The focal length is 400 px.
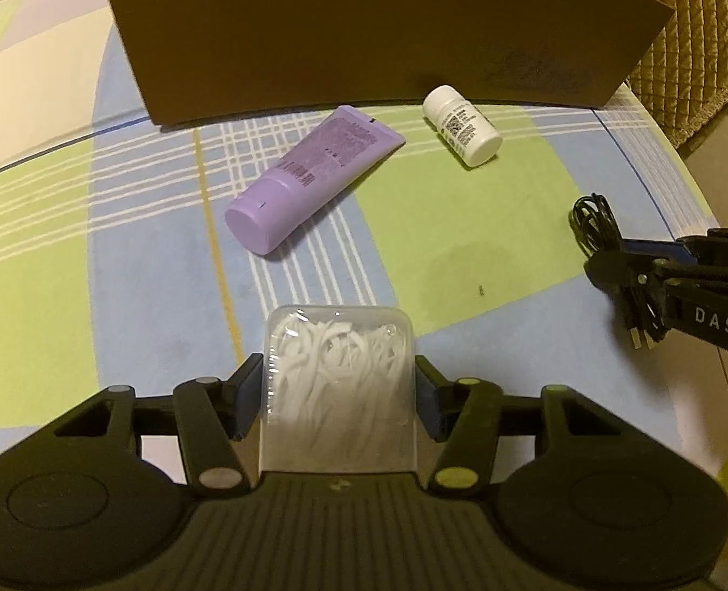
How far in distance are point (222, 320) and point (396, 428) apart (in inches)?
3.58

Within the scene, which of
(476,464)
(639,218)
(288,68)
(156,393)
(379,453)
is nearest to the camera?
(476,464)

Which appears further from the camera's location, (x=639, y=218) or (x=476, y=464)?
(x=639, y=218)

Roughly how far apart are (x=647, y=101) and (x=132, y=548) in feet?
2.87

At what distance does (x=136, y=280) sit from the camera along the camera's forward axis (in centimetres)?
17.3

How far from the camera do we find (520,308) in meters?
0.20

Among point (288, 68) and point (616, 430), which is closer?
point (616, 430)

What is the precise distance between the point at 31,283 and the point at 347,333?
0.569 ft

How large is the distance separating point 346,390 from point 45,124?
26.5cm

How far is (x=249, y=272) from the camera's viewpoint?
0.600 feet

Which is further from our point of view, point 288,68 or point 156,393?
point 288,68

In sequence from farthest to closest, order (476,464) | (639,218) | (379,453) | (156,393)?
1. (639,218)
2. (156,393)
3. (379,453)
4. (476,464)

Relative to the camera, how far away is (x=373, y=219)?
201 mm

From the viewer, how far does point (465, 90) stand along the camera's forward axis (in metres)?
0.23

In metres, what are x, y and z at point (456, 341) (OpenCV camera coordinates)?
(0.043, 0.022, 0.185)

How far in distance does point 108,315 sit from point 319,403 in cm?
11.3

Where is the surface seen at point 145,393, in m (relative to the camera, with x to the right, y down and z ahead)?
(-0.096, 0.045, 0.156)

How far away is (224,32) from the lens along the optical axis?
0.15 m

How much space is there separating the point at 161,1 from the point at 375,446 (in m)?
0.20

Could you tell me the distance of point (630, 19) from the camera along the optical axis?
6.65 inches

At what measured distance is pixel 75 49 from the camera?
0.22m

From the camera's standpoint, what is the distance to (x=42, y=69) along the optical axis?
0.21 metres

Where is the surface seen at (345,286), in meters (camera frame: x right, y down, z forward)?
(-0.008, -0.004, 0.187)
